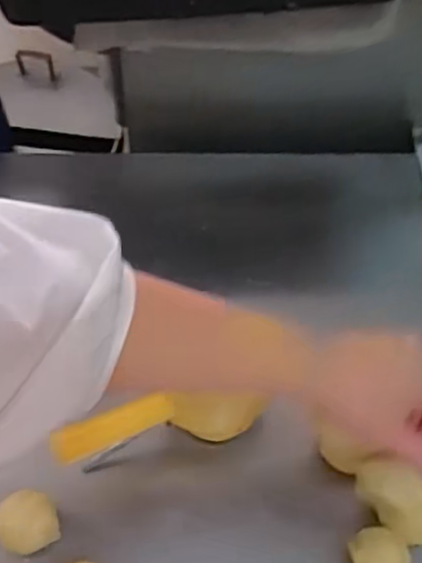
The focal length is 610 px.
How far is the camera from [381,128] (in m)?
0.835

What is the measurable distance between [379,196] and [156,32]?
0.360m

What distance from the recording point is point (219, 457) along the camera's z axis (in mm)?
580

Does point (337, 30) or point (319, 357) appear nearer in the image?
point (319, 357)

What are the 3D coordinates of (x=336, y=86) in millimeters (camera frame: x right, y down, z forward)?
(135, -204, 779)

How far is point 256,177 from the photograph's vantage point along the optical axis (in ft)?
2.762

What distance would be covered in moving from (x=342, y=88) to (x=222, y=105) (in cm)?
13.5

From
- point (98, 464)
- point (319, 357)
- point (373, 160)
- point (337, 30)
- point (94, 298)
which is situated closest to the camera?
point (94, 298)

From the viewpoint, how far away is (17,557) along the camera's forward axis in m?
0.491

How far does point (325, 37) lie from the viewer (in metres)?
0.720

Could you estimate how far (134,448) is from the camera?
1.897 ft

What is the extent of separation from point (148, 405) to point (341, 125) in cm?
47.5

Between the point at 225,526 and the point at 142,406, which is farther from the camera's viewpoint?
the point at 225,526

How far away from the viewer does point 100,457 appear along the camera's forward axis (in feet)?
1.806

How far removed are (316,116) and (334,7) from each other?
0.144 meters

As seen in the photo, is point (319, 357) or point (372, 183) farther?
point (372, 183)

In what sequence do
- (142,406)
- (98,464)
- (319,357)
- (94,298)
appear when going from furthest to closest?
1. (98,464)
2. (142,406)
3. (319,357)
4. (94,298)

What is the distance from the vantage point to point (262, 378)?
0.415 meters

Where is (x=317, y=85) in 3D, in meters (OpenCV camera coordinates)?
(0.115, -0.205, 0.775)

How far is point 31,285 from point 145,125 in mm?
529

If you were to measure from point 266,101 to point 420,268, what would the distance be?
26.4cm

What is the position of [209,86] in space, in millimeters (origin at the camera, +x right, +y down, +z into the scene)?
(-6, -204, 759)

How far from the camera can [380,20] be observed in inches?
28.24
